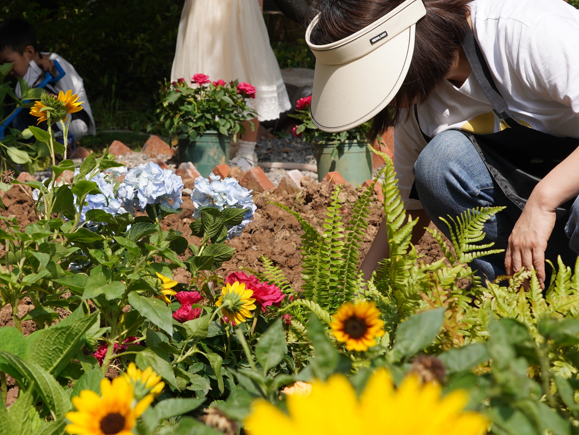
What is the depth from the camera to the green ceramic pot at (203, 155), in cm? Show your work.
Edges: (177, 153), (229, 153)
True size across the view ≈ 25.3 cm
Size in the image = 229 - 177 = 52 px
Focal length ≈ 880 px
Distance = focal length * true size / size in the image = 880 * 25.3 / 52 = 428.2 cm
